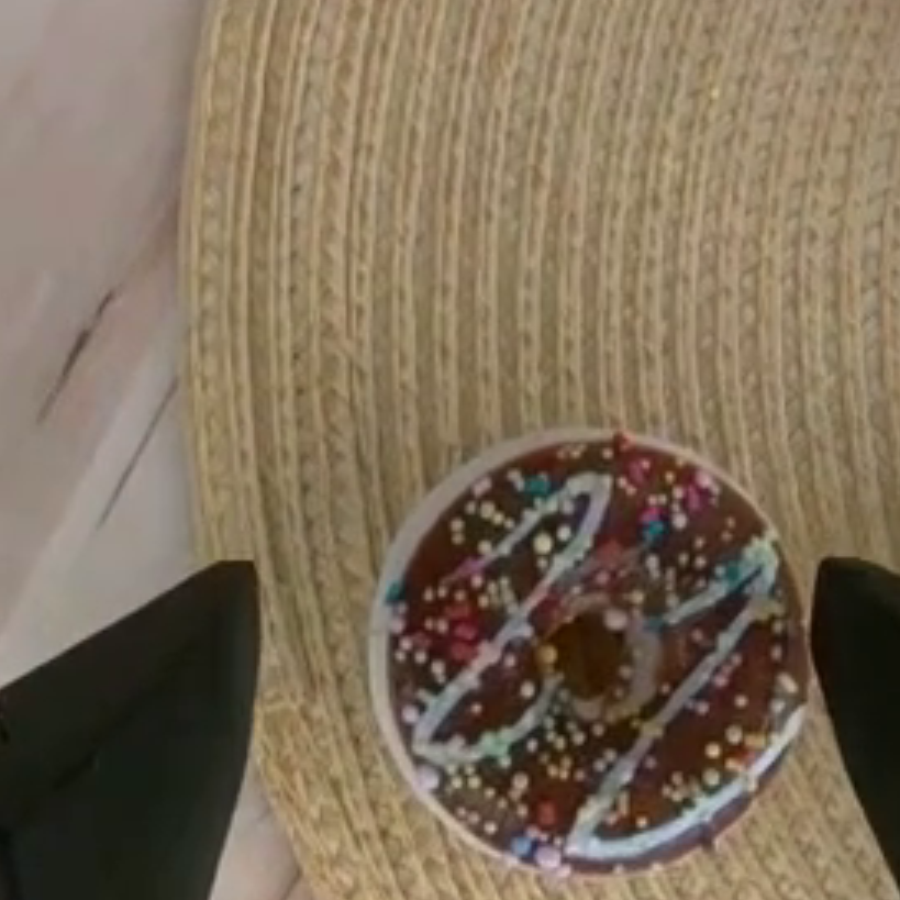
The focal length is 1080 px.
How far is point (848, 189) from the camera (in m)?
0.13
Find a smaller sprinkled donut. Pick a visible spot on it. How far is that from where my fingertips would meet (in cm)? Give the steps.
Where the fingertips would meet: at (565, 619), depth ~ 10.9 cm
Smaller sprinkled donut: at (585, 621), depth ~ 11.1 cm
Ahead = object depth - fingertip depth = 11.1 - 10.9 = 0.2 cm
Right of the fingertips ~ 0.2 cm
Down from the fingertips ~ 0.1 cm
Straight-line distance = sqrt(ahead**2 + right**2 + down**2) = sqrt(0.2**2 + 0.2**2 + 0.1**2) = 0.3 cm
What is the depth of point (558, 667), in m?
0.11
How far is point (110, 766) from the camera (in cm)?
6.9
